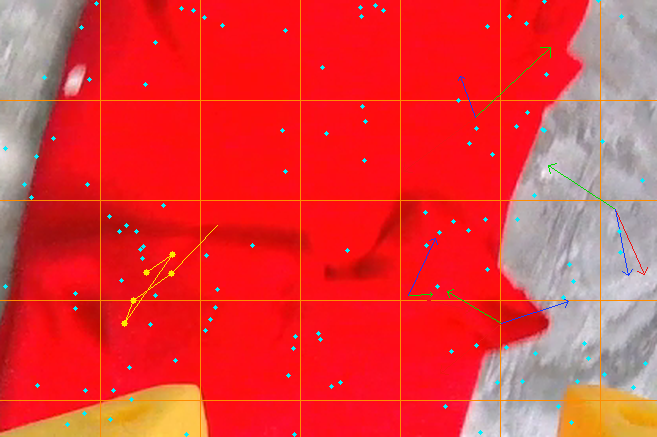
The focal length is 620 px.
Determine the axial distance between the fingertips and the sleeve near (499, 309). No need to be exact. 20 cm
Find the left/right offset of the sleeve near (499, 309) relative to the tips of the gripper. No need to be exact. 6 cm to the right
